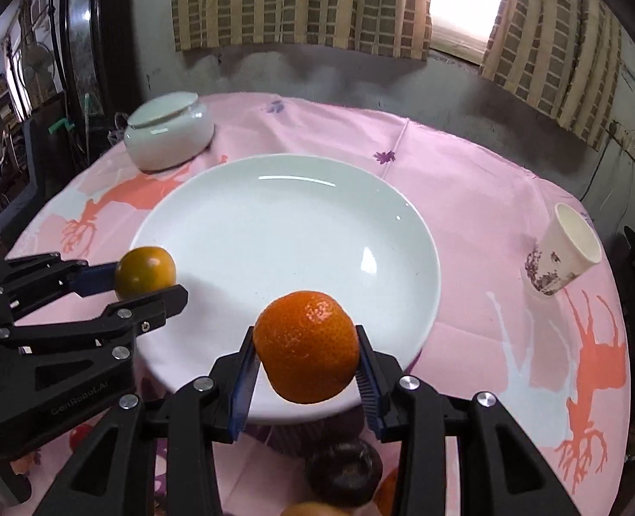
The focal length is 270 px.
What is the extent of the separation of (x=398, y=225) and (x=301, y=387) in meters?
0.178

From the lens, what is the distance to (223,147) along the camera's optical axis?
33.0cm

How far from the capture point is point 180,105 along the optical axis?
0.273 m

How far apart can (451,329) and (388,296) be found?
62 mm

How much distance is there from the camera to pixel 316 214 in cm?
25.3

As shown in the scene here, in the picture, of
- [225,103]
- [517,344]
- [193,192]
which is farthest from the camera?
[225,103]

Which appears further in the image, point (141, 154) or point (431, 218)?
point (141, 154)

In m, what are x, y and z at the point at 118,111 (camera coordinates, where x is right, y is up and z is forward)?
(-0.955, 0.728, 0.870)

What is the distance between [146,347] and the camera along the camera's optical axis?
141 mm

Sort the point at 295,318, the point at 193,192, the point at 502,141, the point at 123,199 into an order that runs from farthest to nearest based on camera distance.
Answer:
the point at 502,141
the point at 123,199
the point at 193,192
the point at 295,318

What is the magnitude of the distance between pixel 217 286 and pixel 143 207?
0.529 ft

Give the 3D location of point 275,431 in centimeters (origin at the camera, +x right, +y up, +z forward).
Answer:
(-2.6, -11.0, 14.1)

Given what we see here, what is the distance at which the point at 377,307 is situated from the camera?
0.193 m

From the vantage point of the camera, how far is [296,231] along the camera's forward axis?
0.786ft

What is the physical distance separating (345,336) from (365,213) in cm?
17.5

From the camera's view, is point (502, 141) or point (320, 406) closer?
point (320, 406)

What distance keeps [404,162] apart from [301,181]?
142mm

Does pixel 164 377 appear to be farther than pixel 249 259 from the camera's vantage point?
No

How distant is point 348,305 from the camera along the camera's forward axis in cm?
19.6

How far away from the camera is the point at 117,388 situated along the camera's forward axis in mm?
62

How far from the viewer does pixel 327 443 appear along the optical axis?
0.410 feet

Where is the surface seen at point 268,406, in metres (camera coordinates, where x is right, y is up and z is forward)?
(-0.027, -0.083, 0.131)

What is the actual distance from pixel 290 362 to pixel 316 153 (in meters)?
0.285
